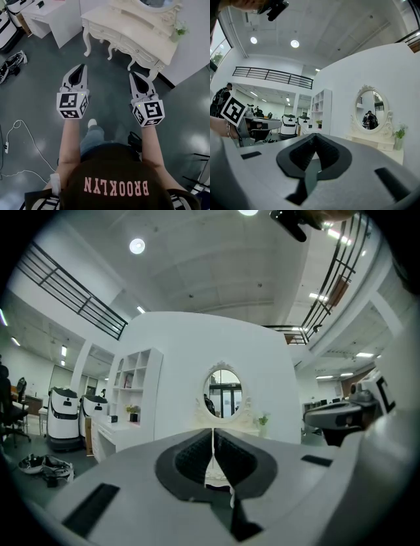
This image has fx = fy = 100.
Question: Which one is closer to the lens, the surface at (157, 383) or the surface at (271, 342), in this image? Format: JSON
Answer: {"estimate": "surface at (271, 342)"}

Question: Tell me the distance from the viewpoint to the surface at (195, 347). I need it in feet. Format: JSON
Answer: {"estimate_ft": 4.7}

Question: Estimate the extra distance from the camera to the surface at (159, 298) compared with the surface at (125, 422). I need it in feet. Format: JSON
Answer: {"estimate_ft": 8.6}

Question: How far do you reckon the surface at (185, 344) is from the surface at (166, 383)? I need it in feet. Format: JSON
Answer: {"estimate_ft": 2.2}

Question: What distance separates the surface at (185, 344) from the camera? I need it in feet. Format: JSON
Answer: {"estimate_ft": 5.0}

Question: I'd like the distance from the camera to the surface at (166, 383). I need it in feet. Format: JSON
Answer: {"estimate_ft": 4.6}

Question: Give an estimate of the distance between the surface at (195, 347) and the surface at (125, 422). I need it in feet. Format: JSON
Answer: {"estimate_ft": 5.0}

